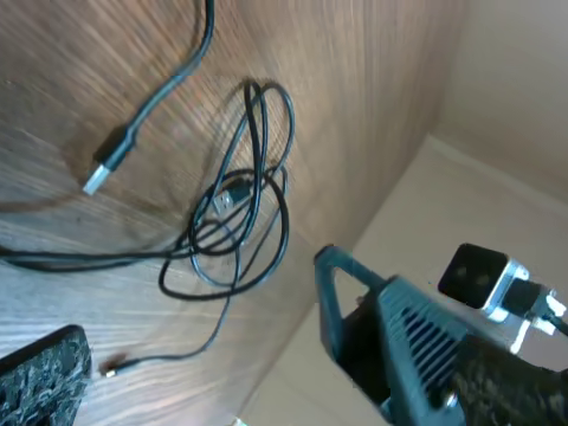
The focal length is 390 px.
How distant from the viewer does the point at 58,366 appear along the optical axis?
8.1 centimetres

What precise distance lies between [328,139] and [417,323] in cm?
22.6

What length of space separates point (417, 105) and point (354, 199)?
175 mm

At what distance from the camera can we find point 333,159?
0.413 meters

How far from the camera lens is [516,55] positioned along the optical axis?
1.795ft

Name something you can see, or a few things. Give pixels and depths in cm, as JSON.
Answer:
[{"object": "plug", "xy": [110, 162], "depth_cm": 16.5}, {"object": "knot", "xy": [241, 207], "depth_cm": 29.6}]

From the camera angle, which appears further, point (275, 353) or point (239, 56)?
point (275, 353)

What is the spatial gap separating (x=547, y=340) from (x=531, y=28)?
22.61 inches

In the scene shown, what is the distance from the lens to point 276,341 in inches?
27.78

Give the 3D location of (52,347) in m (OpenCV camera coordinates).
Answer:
(-0.049, 0.028, 0.079)

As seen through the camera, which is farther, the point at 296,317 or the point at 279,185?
the point at 296,317

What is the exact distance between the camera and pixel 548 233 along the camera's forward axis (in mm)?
788

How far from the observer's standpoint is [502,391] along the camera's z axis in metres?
0.078

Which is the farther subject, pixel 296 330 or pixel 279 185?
pixel 296 330

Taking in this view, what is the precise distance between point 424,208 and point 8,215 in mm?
832

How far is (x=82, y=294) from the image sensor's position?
0.198 m

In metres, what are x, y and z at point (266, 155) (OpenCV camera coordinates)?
(-0.013, -0.042, 0.283)

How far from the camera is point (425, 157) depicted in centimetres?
88.7
